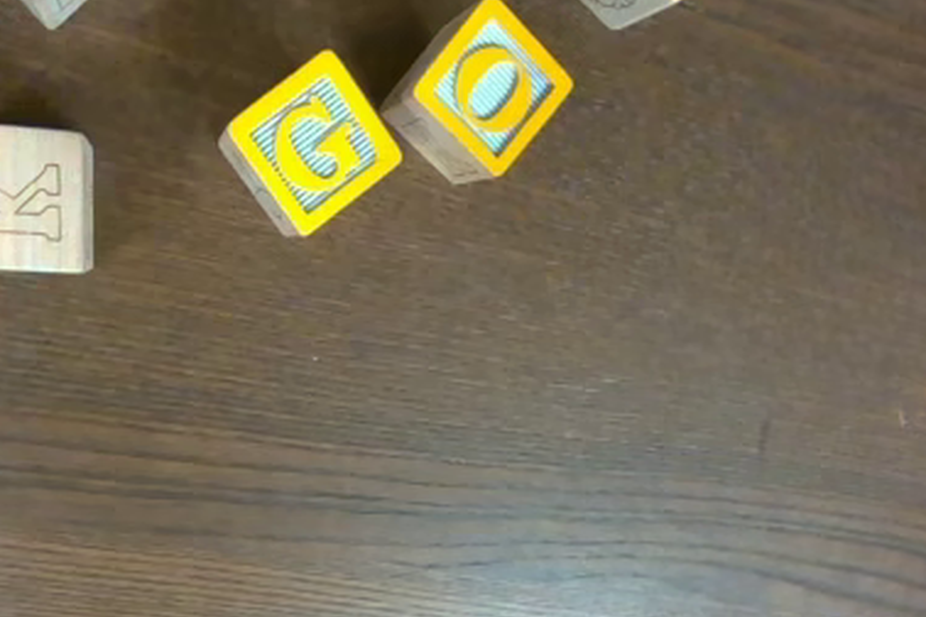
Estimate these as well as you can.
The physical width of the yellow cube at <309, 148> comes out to 33 mm.
